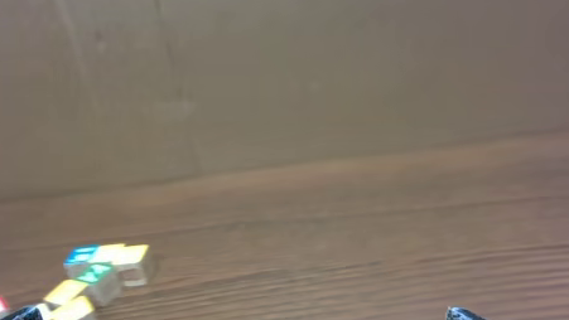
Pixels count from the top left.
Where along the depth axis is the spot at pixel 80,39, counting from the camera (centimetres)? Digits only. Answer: 57.3
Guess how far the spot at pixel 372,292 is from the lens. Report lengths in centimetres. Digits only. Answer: 36.3
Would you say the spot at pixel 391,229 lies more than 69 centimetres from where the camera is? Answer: Nope.
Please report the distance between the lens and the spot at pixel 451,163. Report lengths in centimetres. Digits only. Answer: 57.1
